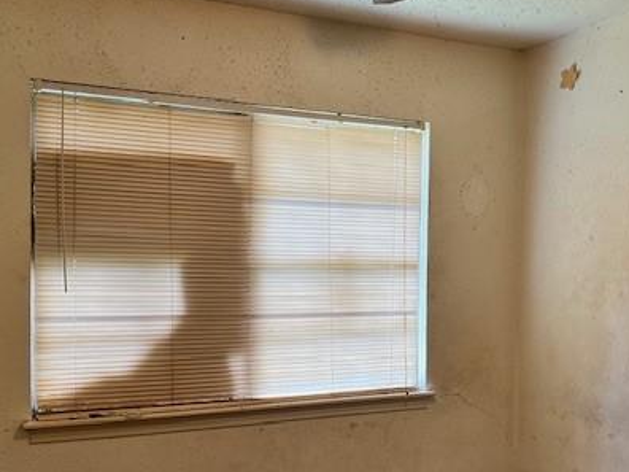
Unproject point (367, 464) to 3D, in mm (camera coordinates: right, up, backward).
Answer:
(260, -1120, -3394)

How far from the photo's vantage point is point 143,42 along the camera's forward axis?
3080 mm

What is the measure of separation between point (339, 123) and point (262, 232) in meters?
0.66

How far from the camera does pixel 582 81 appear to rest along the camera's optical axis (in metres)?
3.46

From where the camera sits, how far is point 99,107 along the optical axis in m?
3.01

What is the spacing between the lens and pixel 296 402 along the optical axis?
3.24 meters

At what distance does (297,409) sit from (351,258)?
0.77m

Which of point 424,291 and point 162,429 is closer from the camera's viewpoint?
point 162,429

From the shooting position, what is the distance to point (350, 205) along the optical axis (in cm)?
344

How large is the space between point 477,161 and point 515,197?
1.00 feet

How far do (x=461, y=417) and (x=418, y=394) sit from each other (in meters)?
0.31

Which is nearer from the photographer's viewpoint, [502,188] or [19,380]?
[19,380]

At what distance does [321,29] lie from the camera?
3414mm

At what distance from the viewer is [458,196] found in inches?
144

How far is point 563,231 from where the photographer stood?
3.52m

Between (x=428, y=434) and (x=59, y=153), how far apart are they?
217 centimetres

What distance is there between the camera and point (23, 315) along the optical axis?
2853 millimetres

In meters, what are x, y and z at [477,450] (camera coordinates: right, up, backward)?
(0.86, -1.13, -3.64)

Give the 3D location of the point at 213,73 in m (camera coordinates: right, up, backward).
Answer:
(-0.44, 0.70, -3.19)

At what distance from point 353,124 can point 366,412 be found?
1.39 metres

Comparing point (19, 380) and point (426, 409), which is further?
point (426, 409)
